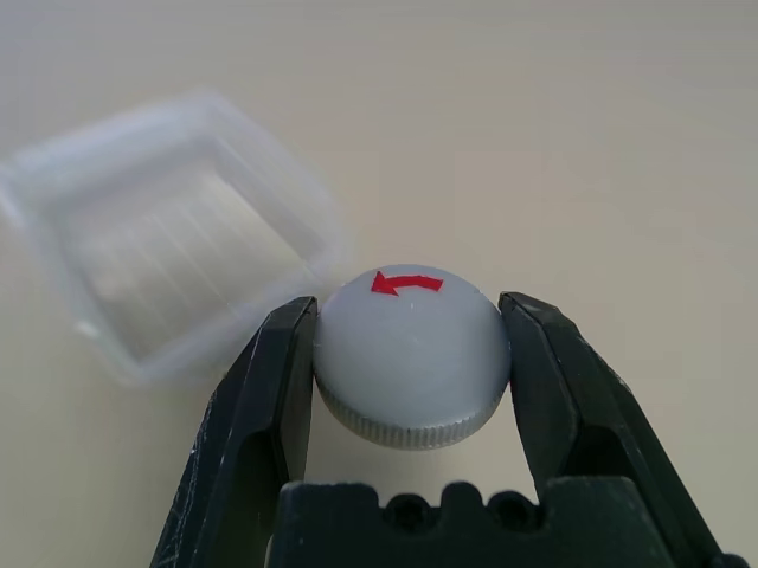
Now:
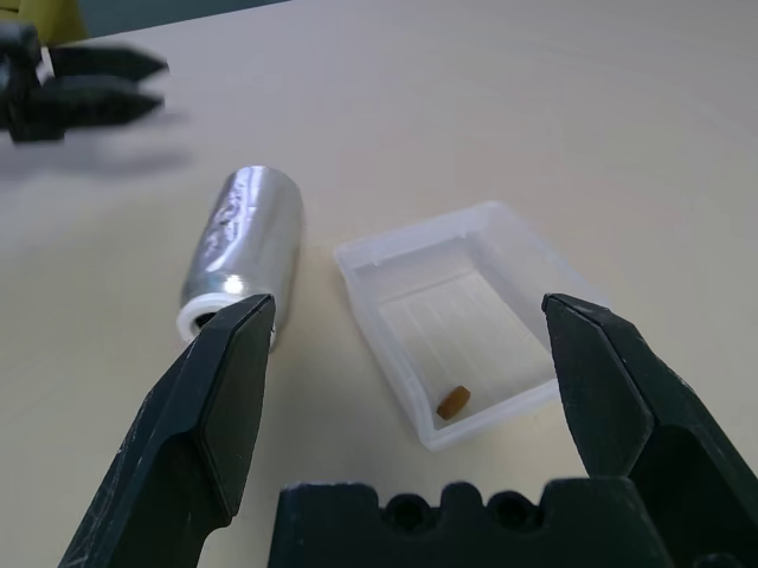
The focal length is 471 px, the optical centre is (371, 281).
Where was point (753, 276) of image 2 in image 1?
[517, 150]
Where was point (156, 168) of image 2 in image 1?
out of view
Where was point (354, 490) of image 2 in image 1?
on the gripper
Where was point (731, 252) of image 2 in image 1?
[499, 130]
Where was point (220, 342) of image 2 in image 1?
on the gripper
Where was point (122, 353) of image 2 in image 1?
out of view
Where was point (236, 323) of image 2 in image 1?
on the gripper
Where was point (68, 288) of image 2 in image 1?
out of view
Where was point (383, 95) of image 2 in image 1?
out of view
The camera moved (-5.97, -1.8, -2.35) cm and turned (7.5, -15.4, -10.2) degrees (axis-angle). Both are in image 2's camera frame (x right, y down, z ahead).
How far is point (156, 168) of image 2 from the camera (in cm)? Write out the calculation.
Match in image 1: out of view, so can't triangulate
Depth by eye ≈ 40.4 cm
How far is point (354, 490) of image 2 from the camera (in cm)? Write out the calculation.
Match in image 1: it moves with the camera, so can't triangulate
Depth by eye ≈ 6.3 cm
